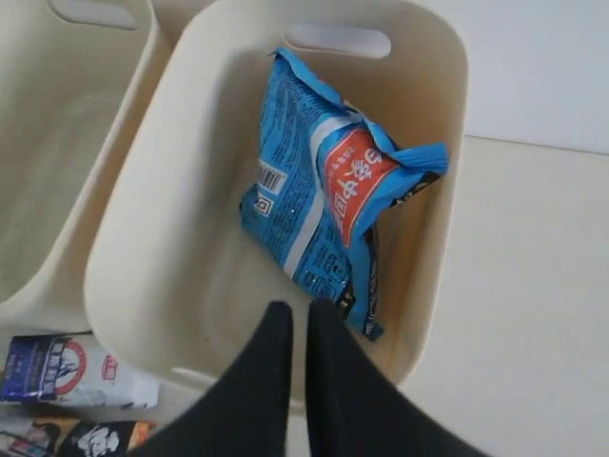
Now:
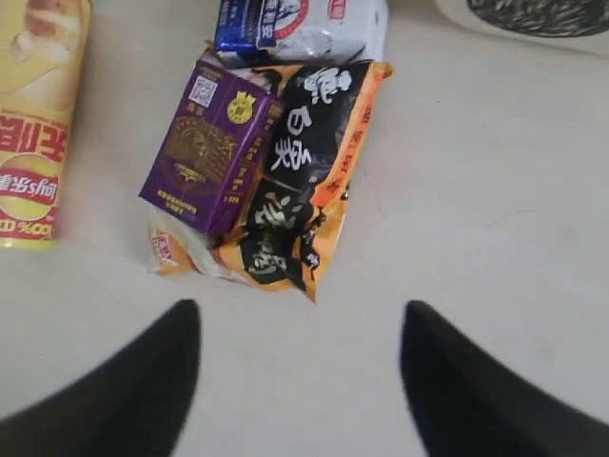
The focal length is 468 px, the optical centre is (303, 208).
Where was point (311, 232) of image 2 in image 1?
out of view
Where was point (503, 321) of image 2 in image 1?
out of view
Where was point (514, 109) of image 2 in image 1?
hidden
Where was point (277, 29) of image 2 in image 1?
[57, 386]
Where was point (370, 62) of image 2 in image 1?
[134, 427]
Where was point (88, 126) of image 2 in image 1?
out of view
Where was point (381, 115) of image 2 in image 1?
hidden
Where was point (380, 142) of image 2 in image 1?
out of view
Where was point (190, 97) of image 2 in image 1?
out of view
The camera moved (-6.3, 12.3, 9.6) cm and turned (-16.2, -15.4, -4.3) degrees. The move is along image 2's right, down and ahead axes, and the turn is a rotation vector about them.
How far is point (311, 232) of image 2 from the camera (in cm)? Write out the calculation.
Match in image 1: out of view, so can't triangulate
Depth by eye ≈ 27.3 cm
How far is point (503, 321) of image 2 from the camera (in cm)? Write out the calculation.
Match in image 1: out of view, so can't triangulate
Depth by eye ≈ 26.0 cm
